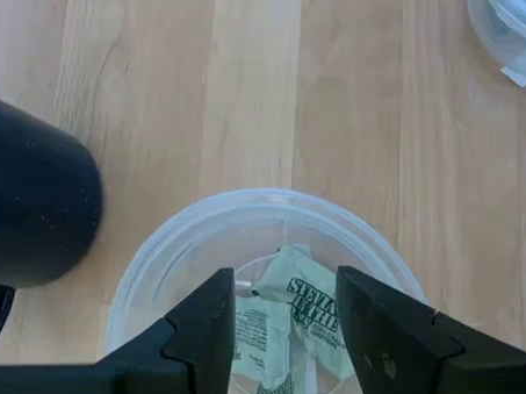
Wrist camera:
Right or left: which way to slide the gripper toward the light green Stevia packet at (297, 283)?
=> Right
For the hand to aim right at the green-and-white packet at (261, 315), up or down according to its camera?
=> Down
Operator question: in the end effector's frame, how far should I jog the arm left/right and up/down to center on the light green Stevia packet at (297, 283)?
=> Right by 0.011 m, then down by 0.027 m
